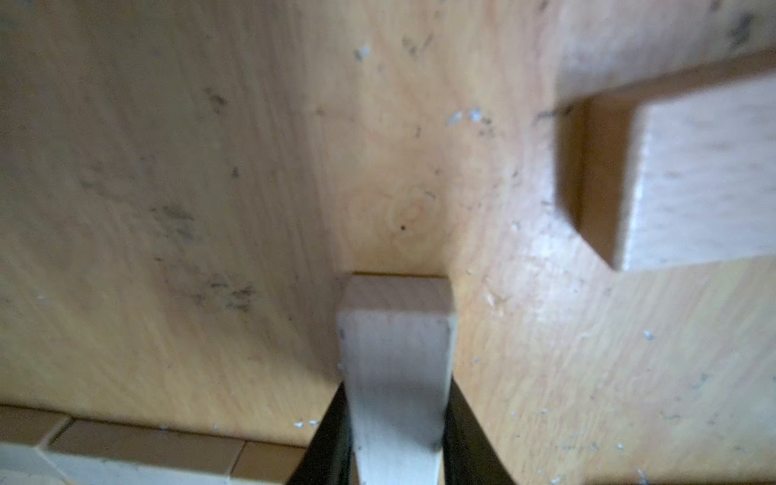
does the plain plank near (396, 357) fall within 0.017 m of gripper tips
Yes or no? No
